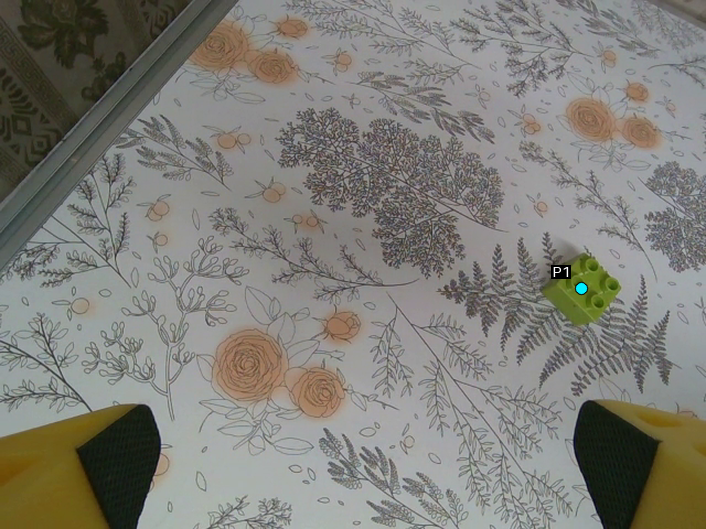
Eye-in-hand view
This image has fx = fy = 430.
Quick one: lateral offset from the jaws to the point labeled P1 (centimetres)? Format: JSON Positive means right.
{"right_cm": 13.6}
